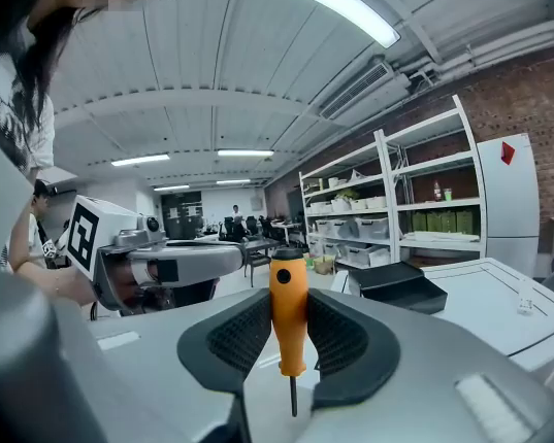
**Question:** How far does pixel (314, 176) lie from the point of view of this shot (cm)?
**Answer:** 320.2

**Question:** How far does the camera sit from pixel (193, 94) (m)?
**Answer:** 1.559

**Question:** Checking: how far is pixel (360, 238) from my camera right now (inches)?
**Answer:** 80.4

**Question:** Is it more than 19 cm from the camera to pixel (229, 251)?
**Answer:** no

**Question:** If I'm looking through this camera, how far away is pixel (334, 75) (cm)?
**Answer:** 152.4

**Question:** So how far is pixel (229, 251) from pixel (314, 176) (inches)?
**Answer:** 130.8

